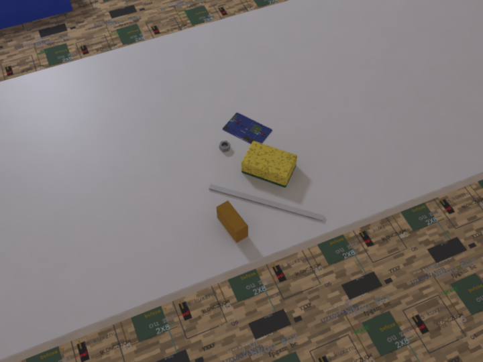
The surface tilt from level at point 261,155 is 0°.
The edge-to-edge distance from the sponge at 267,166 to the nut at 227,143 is 4.2 cm.
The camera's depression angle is 55°.
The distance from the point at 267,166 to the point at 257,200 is 6.6 cm.
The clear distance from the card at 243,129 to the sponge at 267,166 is 1.0 cm.
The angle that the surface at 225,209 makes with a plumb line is 90°.
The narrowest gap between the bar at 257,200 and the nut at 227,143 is 7.9 cm.
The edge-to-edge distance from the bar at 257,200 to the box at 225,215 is 3.3 cm.
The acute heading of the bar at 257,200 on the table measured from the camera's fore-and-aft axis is 71°.
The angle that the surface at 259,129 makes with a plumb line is 90°.
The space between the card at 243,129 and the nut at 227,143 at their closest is 2.5 cm.
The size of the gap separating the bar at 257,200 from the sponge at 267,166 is 3.7 cm.
